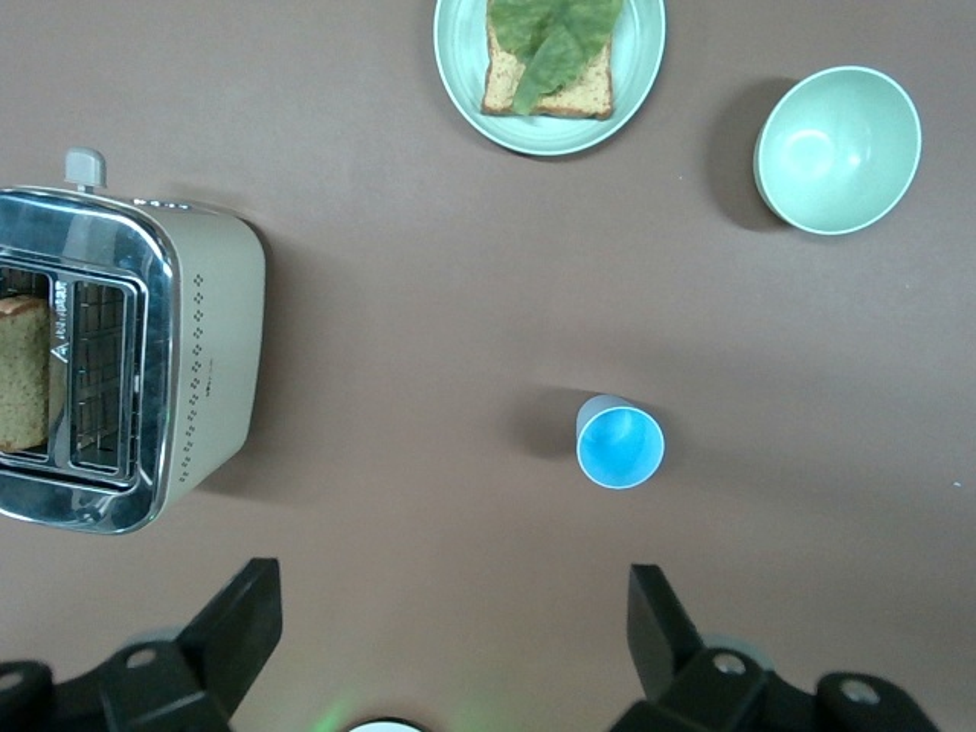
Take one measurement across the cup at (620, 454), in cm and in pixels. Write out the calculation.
Real size ≈ 8.3 cm
Edges: (620, 398), (620, 488)
Apparent size = 488 − 398 = 90 px
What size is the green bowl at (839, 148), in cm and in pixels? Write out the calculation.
Real size ≈ 13.0 cm
Edges: (771, 116), (907, 184)
Apparent size = √((907 − 771)² + (184 − 116)²) = 152 px
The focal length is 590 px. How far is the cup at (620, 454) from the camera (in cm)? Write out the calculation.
Distance from the camera = focal length × real size / apparent size = 590 × 8.3 / 90 = 54.4 cm
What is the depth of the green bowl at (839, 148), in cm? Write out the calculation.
Distance from the camera = focal length × real size / apparent size = 590 × 13.0 / 152 = 50.5 cm
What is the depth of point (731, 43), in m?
0.528
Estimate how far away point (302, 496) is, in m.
0.630
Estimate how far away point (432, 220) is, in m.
0.566
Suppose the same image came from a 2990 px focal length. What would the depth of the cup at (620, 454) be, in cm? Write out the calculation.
Distance from the camera = focal length × real size / apparent size = 2990 × 8.3 / 90 = 275.7 cm
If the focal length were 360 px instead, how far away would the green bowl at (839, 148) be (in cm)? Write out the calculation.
Distance from the camera = focal length × real size / apparent size = 360 × 13.0 / 152 = 30.8 cm
